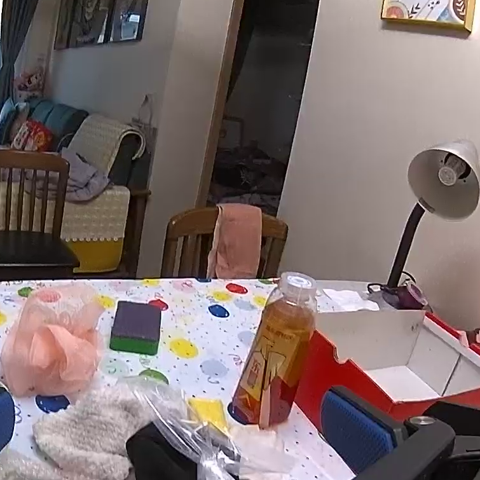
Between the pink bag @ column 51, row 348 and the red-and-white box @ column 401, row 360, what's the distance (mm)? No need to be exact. 573
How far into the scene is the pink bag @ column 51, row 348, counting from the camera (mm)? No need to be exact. 521
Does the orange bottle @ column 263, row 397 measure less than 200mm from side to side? Yes
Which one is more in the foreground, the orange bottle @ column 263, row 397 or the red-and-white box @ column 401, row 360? orange bottle
